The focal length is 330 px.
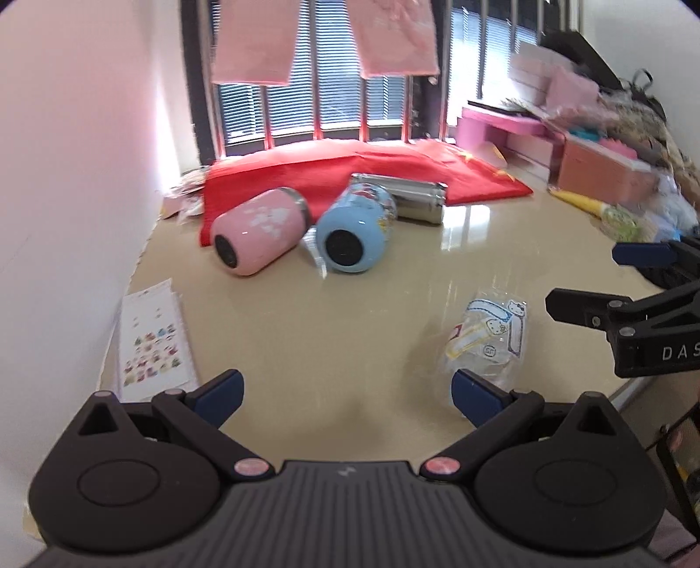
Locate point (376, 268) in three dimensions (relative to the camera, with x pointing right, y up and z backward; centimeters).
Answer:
(3.5, 3.0, -39.6)

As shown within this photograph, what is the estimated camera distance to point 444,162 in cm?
72.2

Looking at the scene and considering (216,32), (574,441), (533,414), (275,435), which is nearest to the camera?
(574,441)

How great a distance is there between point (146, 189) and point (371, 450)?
0.586 meters

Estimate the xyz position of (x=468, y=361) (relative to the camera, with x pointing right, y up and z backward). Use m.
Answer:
(0.083, -0.047, -0.211)

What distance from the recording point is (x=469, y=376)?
0.410 ft

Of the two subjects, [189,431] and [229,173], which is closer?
[189,431]

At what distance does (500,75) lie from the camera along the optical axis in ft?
2.641

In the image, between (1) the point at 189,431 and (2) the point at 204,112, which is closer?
(1) the point at 189,431

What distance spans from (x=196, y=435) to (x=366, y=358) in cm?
22.8

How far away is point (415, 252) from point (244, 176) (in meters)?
0.361

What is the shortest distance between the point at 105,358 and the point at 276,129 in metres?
0.714

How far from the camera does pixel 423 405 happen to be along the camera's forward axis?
0.816ft

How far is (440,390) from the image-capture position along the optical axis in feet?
0.826

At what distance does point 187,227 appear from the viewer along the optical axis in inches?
20.35

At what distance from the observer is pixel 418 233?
461 mm

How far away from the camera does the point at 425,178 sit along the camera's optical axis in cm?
62.4

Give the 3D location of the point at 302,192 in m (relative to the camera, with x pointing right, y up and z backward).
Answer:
(-0.082, 0.180, -0.559)

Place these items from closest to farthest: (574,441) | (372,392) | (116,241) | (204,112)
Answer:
(574,441), (372,392), (116,241), (204,112)

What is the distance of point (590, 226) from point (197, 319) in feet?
2.226

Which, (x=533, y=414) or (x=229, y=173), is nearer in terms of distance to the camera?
(x=533, y=414)

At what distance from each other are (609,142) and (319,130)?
722 millimetres

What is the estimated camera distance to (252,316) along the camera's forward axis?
0.336m
